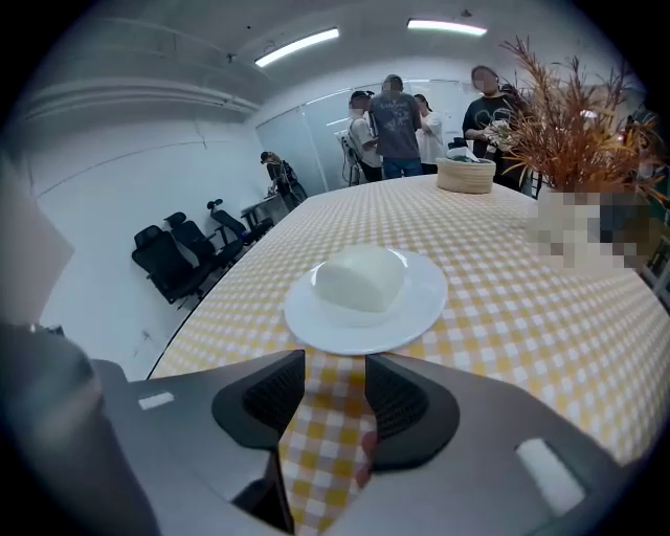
Q: which one is more distant point 220,168 or point 449,198
Use a full sentence.
A: In terms of distance to the camera, between point 220,168 and point 449,198 the larger belongs to point 220,168.
Q: Distance of point 254,236 from the lens in cm? Tell me briefly.
A: From the lens, point 254,236 is about 212.1 centimetres away.
Q: the depth at point 407,334 in cm? Use a full sentence.
A: Relative to the camera, point 407,334 sits at a depth of 11.0 centimetres.
Q: For this image, determine the depth of point 259,265. Use cm. Tell me briefly.
A: The camera's distance to point 259,265 comes out to 28.7 centimetres.
Q: How far into the scene is point 249,344, counting from the camera in cm? Use a full sentence.
A: Judging by eye, point 249,344 is 14.3 centimetres from the camera.
Q: Say the depth of point 191,299. Use cm. Use a full sentence.
A: From where the picture was taken, point 191,299 is about 144.2 centimetres away.
